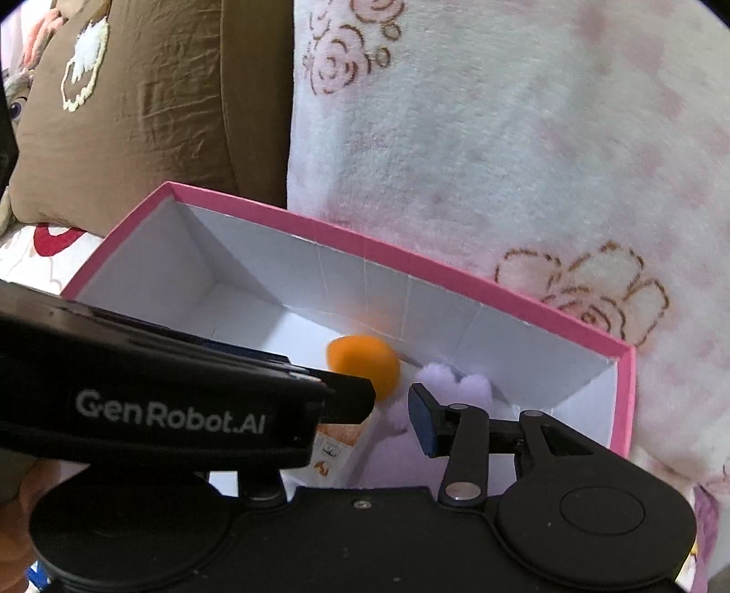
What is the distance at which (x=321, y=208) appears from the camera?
0.576 ft

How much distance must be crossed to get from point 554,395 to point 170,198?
0.889ft

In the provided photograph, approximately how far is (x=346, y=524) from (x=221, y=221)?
0.187 m

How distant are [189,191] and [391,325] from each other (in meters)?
0.149

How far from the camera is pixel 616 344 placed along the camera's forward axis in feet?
0.389

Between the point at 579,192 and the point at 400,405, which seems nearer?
the point at 579,192

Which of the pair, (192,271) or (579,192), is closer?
(579,192)

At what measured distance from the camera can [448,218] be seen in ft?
0.477

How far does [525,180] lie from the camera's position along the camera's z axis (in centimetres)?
11.6

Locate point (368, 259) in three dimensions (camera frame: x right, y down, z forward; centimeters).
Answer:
(0.3, -2.7, 15.7)

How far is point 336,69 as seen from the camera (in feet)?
0.387

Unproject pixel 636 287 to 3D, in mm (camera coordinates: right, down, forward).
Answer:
(125, -13, 117)

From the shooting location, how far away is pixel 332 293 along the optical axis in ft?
0.651

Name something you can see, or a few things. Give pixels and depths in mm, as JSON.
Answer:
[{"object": "brown cushion", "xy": [137, 105], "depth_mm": 156}, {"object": "pink floral blanket", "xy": [502, 137], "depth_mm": 109}]

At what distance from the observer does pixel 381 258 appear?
15.3cm

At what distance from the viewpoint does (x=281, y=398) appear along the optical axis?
0.223ft

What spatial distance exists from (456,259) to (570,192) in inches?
2.54
